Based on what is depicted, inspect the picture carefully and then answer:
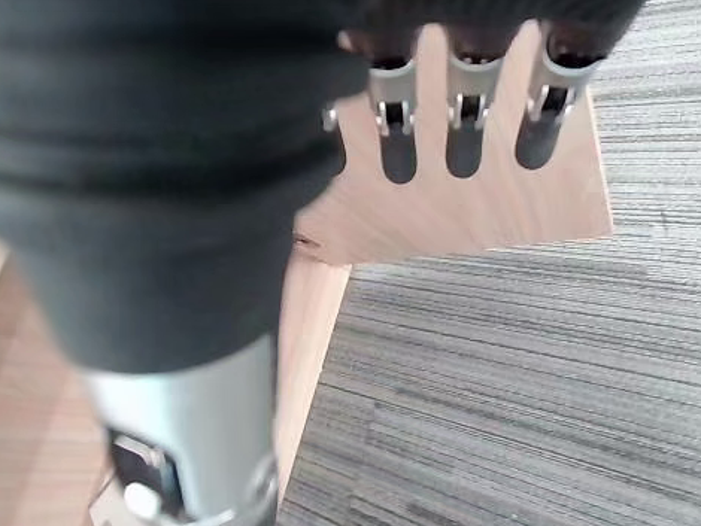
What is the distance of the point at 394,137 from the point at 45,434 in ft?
1.925

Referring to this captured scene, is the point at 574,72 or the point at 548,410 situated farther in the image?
the point at 548,410

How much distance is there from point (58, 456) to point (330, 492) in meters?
0.332

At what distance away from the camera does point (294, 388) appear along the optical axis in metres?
0.638

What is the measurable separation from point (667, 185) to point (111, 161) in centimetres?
64.4

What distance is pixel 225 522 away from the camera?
0.088 m

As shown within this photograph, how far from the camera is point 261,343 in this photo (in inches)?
3.05

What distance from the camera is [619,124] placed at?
608mm

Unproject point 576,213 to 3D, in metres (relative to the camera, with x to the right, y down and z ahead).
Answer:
(0.224, -0.048, 0.461)

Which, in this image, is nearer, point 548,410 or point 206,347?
point 206,347

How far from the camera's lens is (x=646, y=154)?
57.6cm

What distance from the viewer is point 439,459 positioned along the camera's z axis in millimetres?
547

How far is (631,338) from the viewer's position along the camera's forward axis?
0.502 metres

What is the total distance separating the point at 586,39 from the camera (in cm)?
11.3

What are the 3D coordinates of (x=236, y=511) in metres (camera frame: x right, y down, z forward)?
(-0.022, 0.048, 0.088)

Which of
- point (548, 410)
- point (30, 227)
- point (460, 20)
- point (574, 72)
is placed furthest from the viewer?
point (548, 410)

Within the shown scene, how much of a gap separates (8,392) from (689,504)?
0.709 metres

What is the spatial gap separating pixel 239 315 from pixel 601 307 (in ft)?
1.820

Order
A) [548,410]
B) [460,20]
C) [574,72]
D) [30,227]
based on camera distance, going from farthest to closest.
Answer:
[548,410]
[574,72]
[460,20]
[30,227]

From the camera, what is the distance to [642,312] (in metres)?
0.508

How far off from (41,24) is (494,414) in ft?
1.860

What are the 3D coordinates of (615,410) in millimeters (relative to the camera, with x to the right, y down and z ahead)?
(284, 158, 482)

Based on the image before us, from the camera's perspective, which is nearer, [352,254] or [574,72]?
[574,72]
